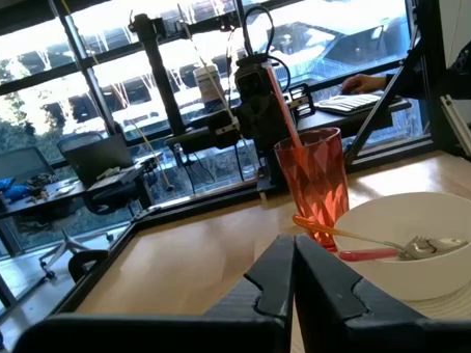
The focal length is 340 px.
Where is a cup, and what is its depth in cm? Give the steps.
Pixel: (311, 162)
Endpoints: (289, 185), (345, 174)
Size in the image = sqrt((345 - 289)**2 + (185 - 174)**2) = 57 px
Physical size ~ 7.7 cm
Depth = focal length * physical size / size in the image = 340 * 7.7 / 57 = 45.9 cm
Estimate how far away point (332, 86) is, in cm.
336.2
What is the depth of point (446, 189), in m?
0.556
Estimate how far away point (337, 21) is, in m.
3.210
